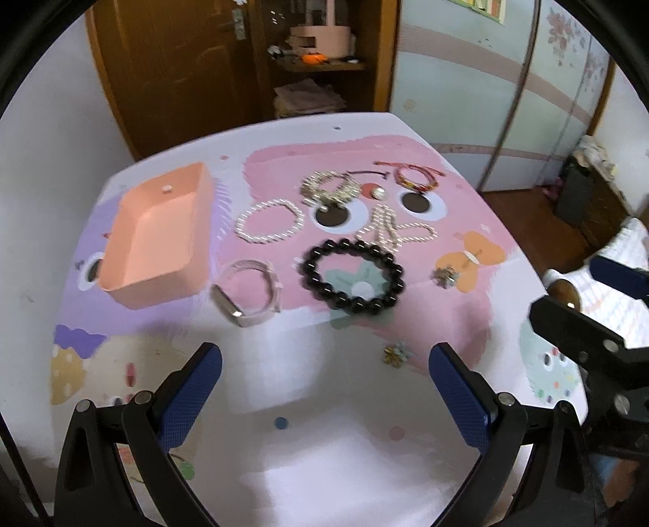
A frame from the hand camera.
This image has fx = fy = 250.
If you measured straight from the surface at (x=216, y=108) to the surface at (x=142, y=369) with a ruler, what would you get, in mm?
It's about 1430 mm.

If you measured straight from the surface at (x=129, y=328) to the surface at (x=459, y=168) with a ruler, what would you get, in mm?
It's about 1453 mm.

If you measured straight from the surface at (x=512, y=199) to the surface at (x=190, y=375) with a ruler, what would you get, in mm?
It's about 1984 mm.

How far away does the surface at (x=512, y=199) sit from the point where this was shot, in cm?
Maybe 134.9 cm.

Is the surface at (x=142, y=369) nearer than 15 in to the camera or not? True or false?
True

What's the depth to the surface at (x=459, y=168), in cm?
Approximately 111.0 cm.

